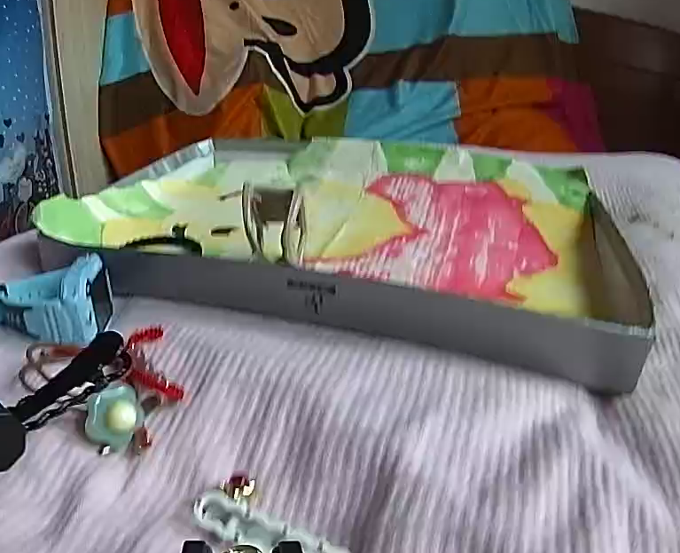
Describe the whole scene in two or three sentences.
A shallow grey box or lid with a colourful painted inside rests on a pale, ribbed cloth. Several small accessories lie in front of it and to its left, some of them partly cut off by the edge of the picture. Behind it hangs a bright fabric with coloured blocks and part of a cartoon animal face.
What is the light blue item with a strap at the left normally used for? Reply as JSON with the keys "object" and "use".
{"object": "wristwatch", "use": "telling the time while worn on the wrist"}
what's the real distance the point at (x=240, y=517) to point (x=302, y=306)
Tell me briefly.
Close to 0.115m.
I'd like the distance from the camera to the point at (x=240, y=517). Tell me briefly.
0.161m from the camera.
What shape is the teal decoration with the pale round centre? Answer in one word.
Flower
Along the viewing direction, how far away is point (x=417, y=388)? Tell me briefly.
Depth: 0.215m.
